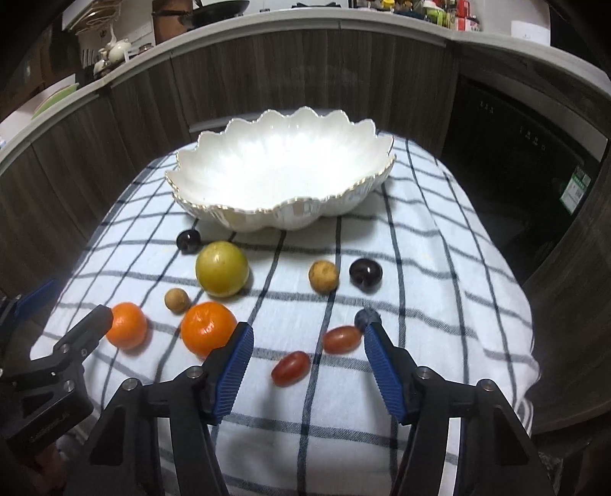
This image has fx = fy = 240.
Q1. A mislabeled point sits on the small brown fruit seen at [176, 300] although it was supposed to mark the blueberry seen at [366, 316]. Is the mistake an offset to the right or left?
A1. Left

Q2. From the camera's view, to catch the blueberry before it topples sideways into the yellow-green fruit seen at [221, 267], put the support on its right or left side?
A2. Left

